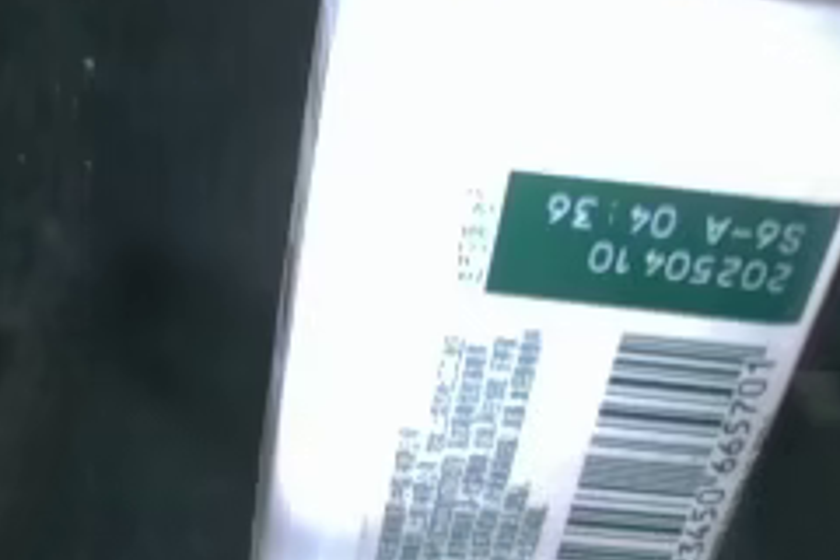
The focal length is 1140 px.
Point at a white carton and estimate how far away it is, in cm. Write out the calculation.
Location: (572, 323)
Opposite edges: (280, 307), (793, 381)
Size in pixels = sqrt((793 - 280)**2 + (381 - 307)**2) = 518 px
Real size ~ 4.0 cm
Distance = focal length * real size / size in pixels = 1140 * 4.0 / 518 = 8.8 cm
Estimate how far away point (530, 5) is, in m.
0.073
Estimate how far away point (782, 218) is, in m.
0.080
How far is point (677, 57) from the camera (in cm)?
7.4
